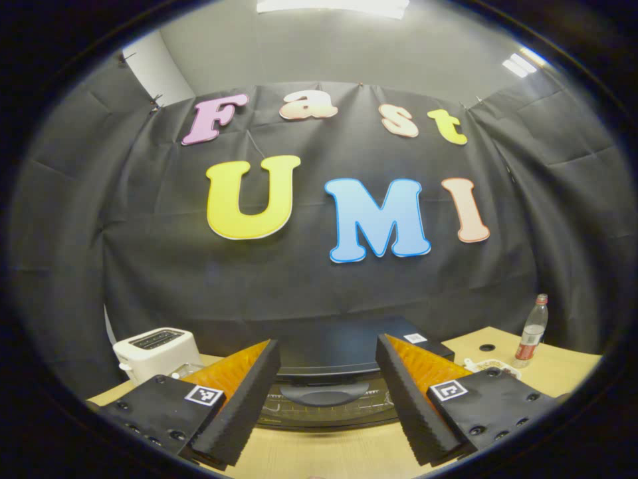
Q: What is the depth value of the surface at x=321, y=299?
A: 0.648m.
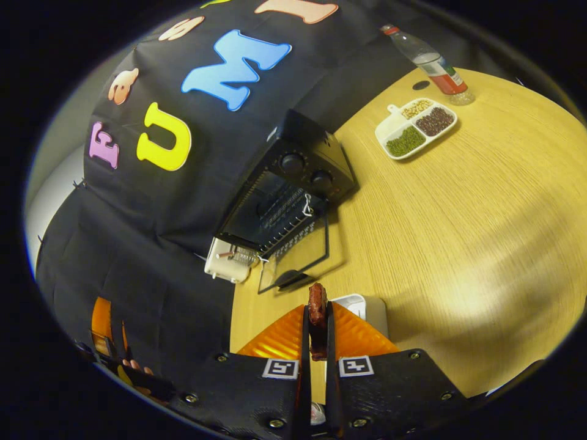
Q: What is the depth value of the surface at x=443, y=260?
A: 0.161m.
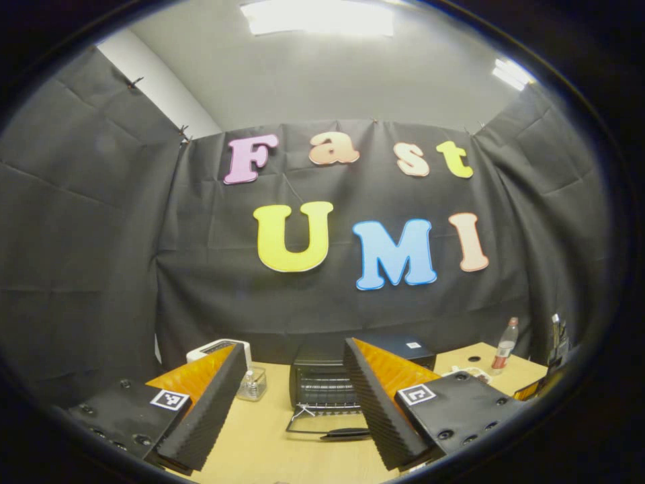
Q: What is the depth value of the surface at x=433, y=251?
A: 0.912m.
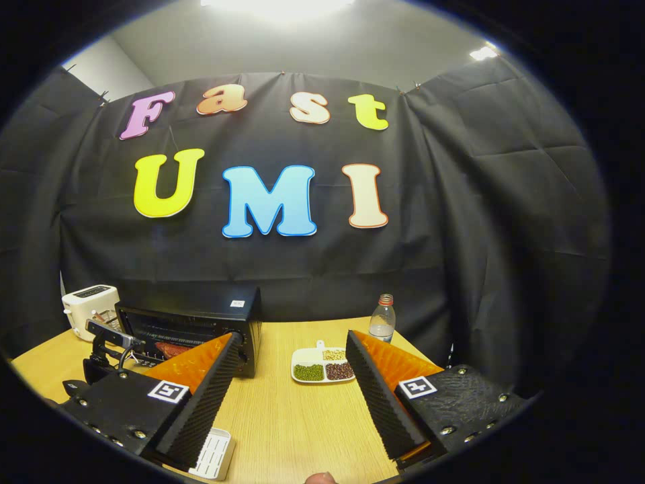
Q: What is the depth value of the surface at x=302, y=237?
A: 0.728m.
